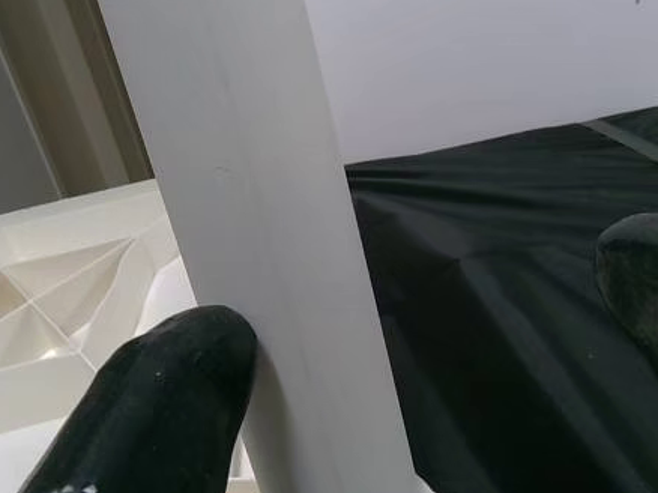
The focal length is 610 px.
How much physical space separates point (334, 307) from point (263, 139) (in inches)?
1.21

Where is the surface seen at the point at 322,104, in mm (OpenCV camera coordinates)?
(-1, -24, 102)

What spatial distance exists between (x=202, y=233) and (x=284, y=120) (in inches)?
0.90

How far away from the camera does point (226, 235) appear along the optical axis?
100mm

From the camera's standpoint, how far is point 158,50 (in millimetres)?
92

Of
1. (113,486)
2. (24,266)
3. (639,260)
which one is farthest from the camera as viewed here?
(24,266)

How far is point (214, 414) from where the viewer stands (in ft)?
0.262

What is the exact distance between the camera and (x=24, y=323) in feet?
1.332

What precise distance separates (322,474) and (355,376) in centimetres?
1.8

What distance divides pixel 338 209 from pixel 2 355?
0.339 metres

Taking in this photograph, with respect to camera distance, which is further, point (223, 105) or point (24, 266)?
point (24, 266)

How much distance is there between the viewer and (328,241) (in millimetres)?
103

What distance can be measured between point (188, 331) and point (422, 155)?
0.600 meters

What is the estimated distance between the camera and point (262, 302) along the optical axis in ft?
0.334

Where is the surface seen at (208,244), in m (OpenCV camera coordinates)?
(-0.020, 0.000, 0.102)

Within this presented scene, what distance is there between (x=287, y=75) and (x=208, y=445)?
2.19 inches

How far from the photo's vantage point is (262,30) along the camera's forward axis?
9.3cm

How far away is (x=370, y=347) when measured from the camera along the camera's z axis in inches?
4.36

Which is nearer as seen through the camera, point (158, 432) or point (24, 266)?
point (158, 432)

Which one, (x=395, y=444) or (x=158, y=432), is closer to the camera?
(x=158, y=432)

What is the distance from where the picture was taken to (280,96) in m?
0.096

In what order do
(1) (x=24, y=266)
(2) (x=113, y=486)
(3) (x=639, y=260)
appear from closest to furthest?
1. (2) (x=113, y=486)
2. (3) (x=639, y=260)
3. (1) (x=24, y=266)

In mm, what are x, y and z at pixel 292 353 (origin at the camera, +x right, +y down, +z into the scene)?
(-6, 18, 103)
